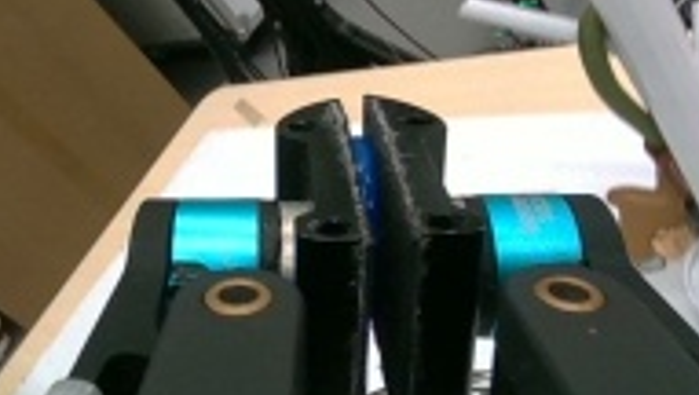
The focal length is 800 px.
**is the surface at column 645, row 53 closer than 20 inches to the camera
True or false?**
true

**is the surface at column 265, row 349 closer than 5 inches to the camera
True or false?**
true

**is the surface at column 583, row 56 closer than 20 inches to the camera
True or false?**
true

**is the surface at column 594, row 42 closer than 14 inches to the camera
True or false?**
true

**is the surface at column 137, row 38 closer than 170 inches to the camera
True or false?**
true

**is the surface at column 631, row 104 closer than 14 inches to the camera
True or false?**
true

